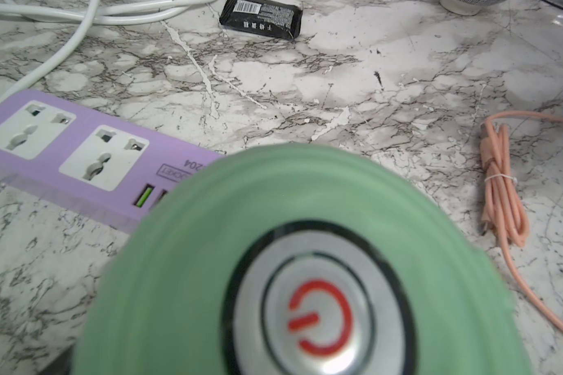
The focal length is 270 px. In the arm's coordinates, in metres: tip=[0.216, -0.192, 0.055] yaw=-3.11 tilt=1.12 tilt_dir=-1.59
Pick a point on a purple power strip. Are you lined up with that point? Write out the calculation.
Purple power strip: at (170, 159)
Going straight down, the gripper lands at: (266, 325)
Error right in the image ≈ -0.055 m
Error up in the image ≈ 0.069 m
Image right, in the arm's axes = (cos(yaw), sin(yaw)) = (cos(-3.11), sin(-3.11)) = (-1.000, -0.032)
Image up, in the arm's axes = (-sin(yaw), cos(yaw)) = (0.032, -1.000)
Move = error right · image right + error up · image up = -0.055 · (-1.000, -0.032) + 0.069 · (0.032, -1.000) = (0.057, -0.067) m
Goal = tip + move = (0.216, -0.192) + (0.057, -0.067) = (0.273, -0.259) m
Distance to move = √(0.057² + (-0.067)²) = 0.088 m
Lined up (within 0.02 m)? 0.088 ≥ 0.02, so no
